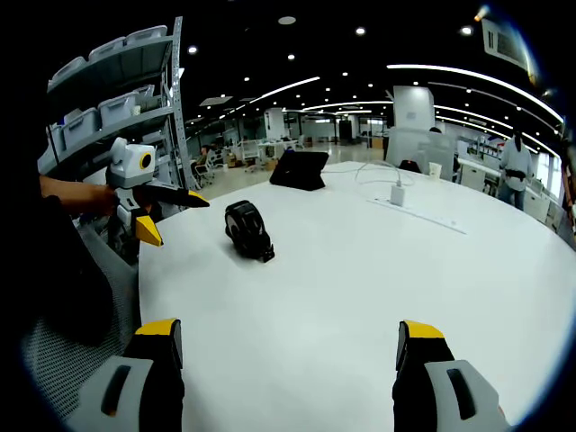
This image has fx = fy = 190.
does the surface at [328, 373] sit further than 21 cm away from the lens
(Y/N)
N
